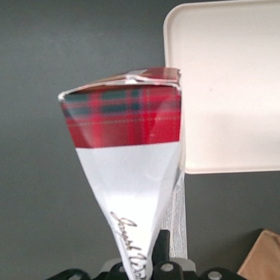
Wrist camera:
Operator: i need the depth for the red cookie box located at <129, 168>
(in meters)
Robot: That's 0.109m.
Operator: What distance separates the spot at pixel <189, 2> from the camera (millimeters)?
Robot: I'd estimate 439mm.
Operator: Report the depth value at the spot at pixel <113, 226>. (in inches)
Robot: Maybe 4.4in.
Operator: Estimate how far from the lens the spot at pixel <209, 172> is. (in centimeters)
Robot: 48.0cm.
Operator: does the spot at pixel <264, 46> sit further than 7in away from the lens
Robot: yes
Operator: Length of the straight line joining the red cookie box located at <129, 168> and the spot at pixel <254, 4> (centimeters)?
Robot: I get 41.7cm.
